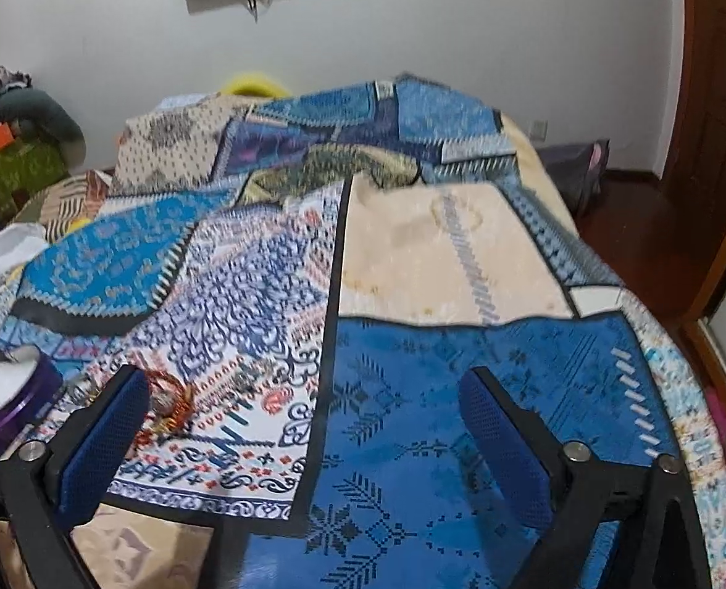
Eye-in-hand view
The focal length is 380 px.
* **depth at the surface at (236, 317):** 22.7 centimetres
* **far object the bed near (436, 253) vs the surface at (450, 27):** the surface at (450, 27)
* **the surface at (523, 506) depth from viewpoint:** 7.3 centimetres
